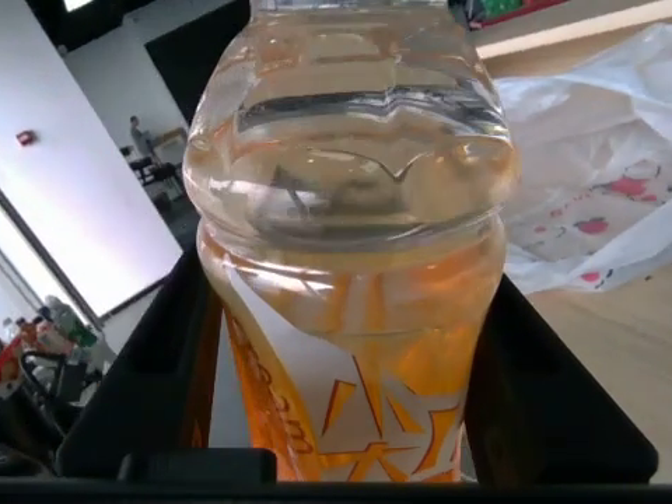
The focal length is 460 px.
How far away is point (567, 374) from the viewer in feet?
0.276

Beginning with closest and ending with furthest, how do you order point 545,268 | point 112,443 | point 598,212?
point 112,443, point 545,268, point 598,212

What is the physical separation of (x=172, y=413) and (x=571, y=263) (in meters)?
0.443

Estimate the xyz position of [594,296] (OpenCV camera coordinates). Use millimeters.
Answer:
(228, 39, 429)

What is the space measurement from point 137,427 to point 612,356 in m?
0.389

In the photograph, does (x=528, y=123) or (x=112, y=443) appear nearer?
(x=112, y=443)

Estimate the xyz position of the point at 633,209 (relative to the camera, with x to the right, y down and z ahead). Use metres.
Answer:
(0.313, -0.045, 0.514)

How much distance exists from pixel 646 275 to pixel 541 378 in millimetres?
414

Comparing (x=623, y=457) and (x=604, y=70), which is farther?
(x=604, y=70)

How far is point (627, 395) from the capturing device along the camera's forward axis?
338 mm

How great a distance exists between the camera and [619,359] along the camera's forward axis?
365 millimetres

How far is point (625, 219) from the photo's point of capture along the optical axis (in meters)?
0.507

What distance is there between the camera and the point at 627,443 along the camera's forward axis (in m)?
0.072

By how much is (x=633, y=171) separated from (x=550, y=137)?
0.376ft

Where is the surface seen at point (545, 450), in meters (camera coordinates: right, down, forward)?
(0.030, 0.029, 0.070)

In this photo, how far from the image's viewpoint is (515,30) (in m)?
0.688

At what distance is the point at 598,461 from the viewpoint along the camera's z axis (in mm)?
69

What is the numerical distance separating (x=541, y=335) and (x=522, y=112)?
57.0 centimetres

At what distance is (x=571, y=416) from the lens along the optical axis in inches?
2.99

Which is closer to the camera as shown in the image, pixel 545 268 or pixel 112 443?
pixel 112 443

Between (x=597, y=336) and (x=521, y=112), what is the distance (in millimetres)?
319

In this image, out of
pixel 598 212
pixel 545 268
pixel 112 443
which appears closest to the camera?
pixel 112 443

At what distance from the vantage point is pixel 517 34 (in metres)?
0.675
